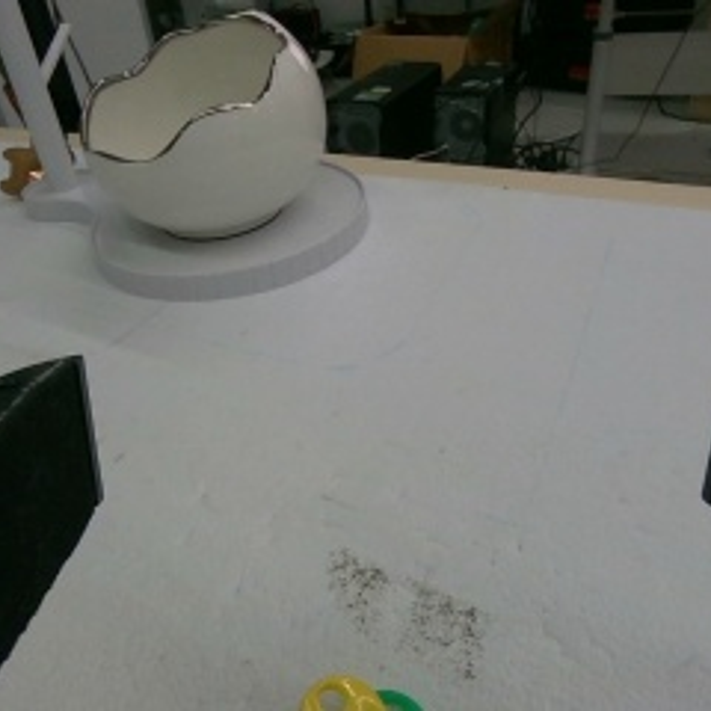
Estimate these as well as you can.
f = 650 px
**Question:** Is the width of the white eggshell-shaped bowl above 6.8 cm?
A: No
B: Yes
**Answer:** B: Yes

